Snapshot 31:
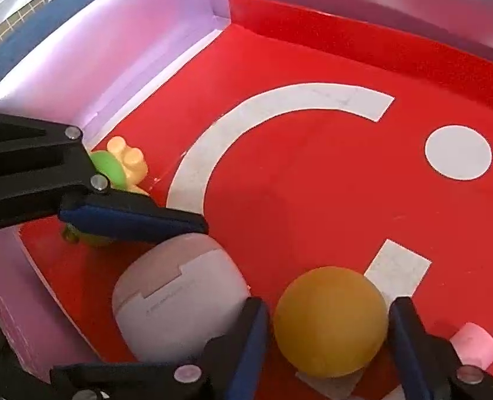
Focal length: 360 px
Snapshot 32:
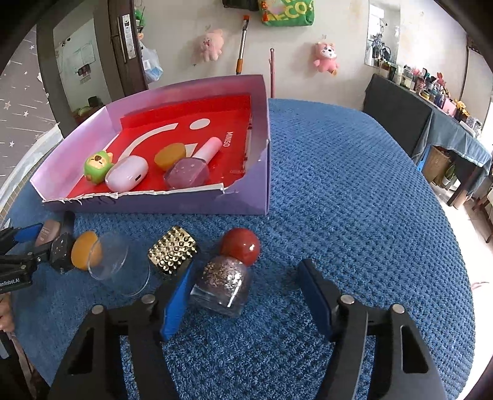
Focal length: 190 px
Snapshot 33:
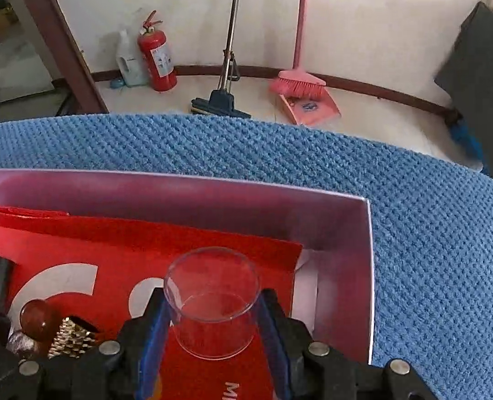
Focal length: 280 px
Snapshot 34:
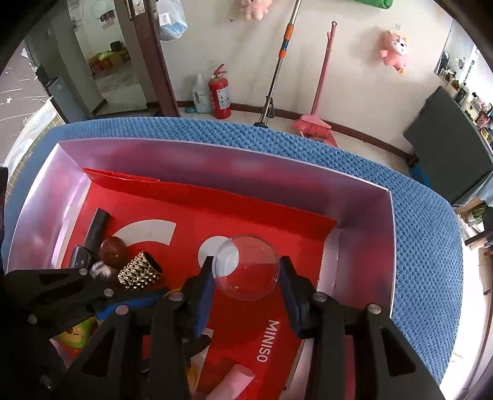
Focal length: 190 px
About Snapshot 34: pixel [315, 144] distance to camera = 0.196 metres
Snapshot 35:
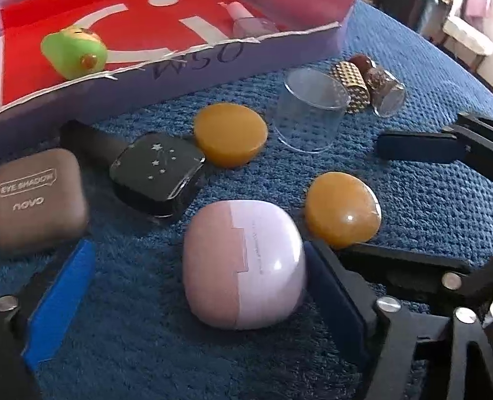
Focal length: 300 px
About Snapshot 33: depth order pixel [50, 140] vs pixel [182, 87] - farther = pixel [182, 87]
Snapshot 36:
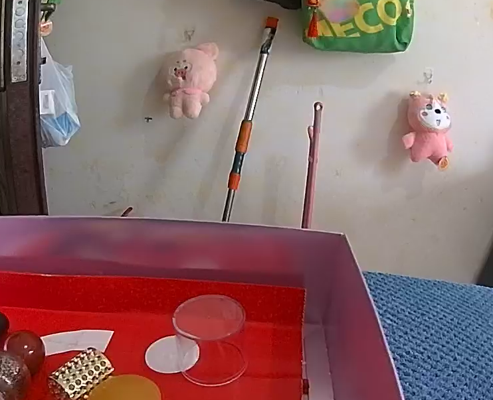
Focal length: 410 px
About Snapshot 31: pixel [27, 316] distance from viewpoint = 0.162 metres
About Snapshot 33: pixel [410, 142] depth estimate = 1.194 metres
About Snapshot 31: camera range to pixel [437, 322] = 0.114 metres
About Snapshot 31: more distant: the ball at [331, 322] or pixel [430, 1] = pixel [430, 1]
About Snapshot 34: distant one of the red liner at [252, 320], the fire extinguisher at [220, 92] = the fire extinguisher
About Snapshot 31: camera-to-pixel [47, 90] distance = 0.197 metres
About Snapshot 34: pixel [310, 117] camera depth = 1.070 metres
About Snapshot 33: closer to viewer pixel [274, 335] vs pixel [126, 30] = pixel [274, 335]
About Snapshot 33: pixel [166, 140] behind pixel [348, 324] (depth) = 0.109 metres
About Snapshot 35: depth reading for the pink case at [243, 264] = 0.101 metres
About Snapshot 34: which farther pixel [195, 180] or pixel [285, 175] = pixel [195, 180]
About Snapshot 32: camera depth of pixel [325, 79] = 1.012 metres
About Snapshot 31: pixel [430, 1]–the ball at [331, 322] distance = 0.156 metres
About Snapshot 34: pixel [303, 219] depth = 0.129 metres
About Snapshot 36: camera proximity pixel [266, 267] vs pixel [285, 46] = pixel [266, 267]
